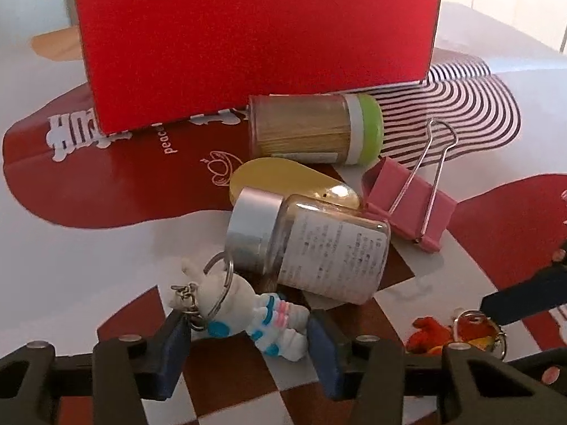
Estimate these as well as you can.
| the small bottle @ x=319, y=247_width | 0.04 m |
| far object the red box @ x=189, y=27 vs the silver cap @ x=254, y=215 | the red box |
| the small bottle @ x=319, y=247 len | 0.07 m |
